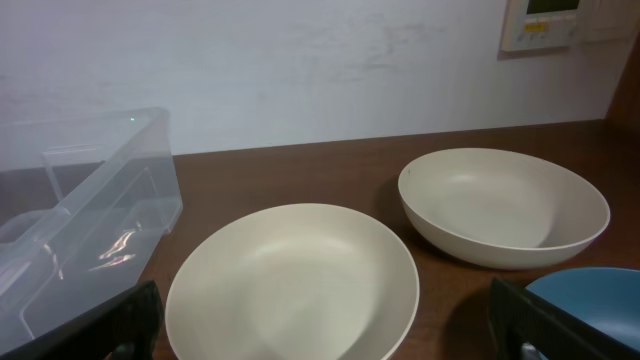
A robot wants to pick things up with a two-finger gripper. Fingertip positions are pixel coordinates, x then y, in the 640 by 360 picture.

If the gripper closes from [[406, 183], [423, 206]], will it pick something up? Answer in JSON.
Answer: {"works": false, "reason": "too_narrow"}

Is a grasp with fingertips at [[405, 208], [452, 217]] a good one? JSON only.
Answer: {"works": false, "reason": "too_narrow"}

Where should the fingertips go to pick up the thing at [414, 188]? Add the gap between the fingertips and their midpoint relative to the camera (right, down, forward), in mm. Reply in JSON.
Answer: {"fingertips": [[379, 194], [447, 202]], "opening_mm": 80, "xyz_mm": [116, 24, 395]}

